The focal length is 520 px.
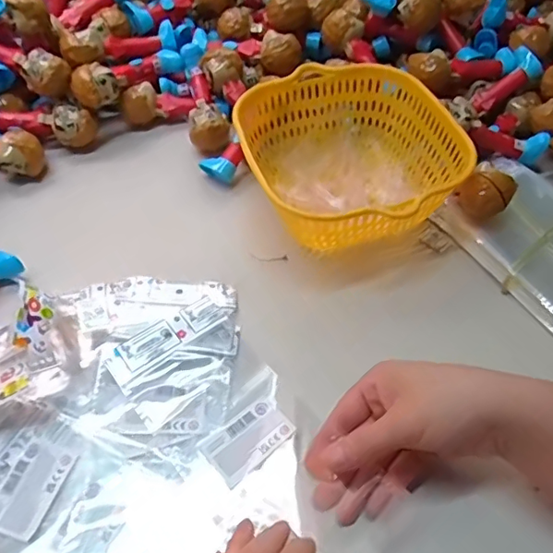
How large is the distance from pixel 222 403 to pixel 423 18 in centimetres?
45.8

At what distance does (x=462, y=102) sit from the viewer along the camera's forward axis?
53.0 cm

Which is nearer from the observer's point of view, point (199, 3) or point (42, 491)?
point (42, 491)

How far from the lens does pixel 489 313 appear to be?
0.48m

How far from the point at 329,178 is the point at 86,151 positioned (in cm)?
27.4

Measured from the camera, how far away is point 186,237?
0.58m

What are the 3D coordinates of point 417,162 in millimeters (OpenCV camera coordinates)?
(146, -117, 531)

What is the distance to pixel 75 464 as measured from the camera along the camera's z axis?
0.38 m

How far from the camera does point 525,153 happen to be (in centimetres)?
54.0

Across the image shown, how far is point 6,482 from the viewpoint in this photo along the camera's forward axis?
14.55 inches

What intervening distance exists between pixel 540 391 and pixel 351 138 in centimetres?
34.5

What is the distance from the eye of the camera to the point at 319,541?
349mm

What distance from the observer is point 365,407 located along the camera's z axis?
357mm

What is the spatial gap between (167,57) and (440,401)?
0.47 metres

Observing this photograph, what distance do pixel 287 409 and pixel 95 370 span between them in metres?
0.24

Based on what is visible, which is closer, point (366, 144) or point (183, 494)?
point (183, 494)

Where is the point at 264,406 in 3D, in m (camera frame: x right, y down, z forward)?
(-0.009, 0.098, 0.399)

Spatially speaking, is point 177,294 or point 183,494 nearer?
point 183,494

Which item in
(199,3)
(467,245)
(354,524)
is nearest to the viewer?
(354,524)

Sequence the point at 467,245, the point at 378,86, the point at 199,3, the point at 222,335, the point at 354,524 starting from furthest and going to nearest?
the point at 199,3 → the point at 378,86 → the point at 467,245 → the point at 222,335 → the point at 354,524

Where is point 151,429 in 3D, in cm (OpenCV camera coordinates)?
(-9.0, 11.1, 38.8)

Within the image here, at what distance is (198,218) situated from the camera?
574 millimetres

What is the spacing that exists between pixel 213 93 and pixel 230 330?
29.6 cm
